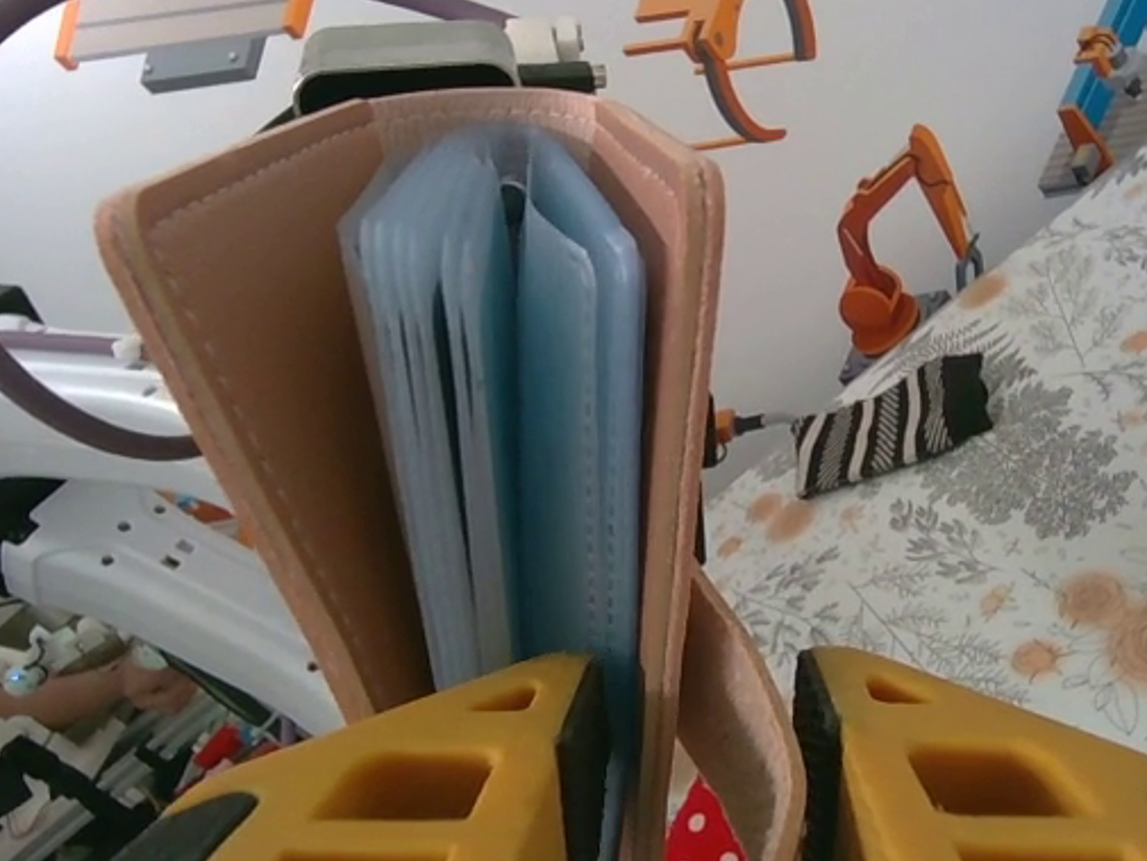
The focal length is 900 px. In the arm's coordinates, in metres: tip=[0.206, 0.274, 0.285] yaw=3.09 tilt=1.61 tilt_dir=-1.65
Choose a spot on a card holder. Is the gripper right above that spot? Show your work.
Card holder: at (239, 371)
Going straight down, the gripper lands at: (700, 694)
Error right in the picture ≈ -0.010 m
Error up in the picture ≈ -0.001 m
Picture right, in the arm's axes = (cos(yaw), sin(yaw)) = (cos(3.09), sin(3.09)) = (-0.999, 0.052)
Picture up, in the arm's axes = (-sin(yaw), cos(yaw)) = (-0.052, -0.999)
Move = error right · picture right + error up · picture up = -0.010 · (-0.999, 0.052) + (-0.001) · (-0.052, -0.999) = (0.010, 0.000) m
Target = tip + move = (0.206, 0.274) + (0.010, 0.000) = (0.216, 0.274) m
Distance to move = √(0.010² + 0.000²) = 0.010 m
Lined up (within 0.02 m)? 0.010 < 0.02, so yes
